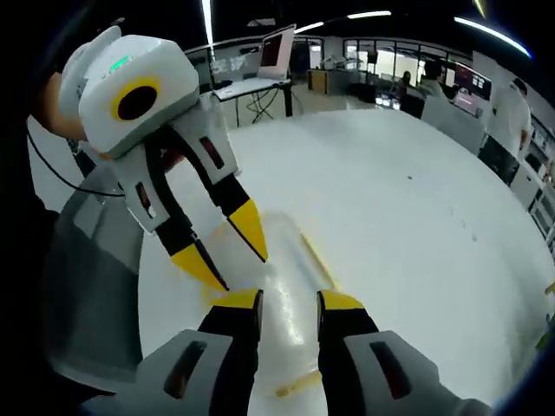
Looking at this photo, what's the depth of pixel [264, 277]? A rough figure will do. Approx. 23 cm
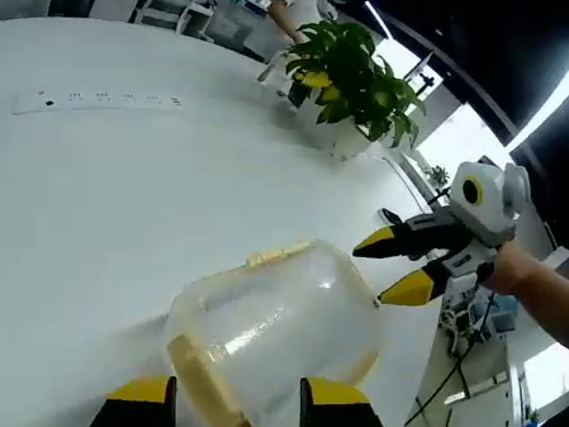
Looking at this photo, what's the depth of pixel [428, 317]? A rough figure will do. Approx. 52 cm
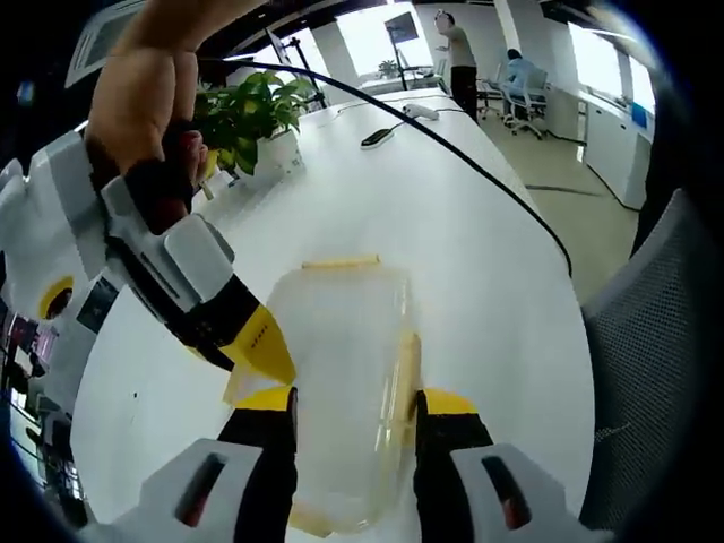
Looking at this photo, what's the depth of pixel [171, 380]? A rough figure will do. Approx. 24 cm
